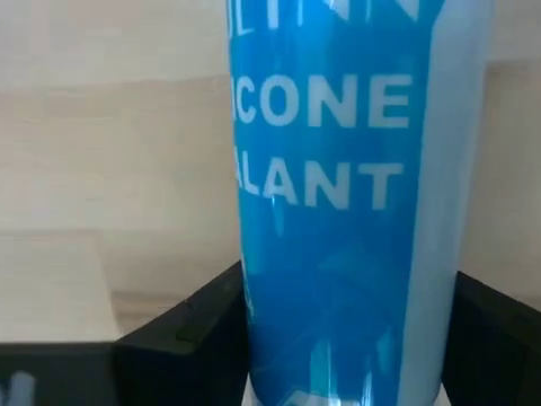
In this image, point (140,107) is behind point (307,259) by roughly 2in.
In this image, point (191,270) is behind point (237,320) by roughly 2in.
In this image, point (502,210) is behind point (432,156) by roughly 2in.
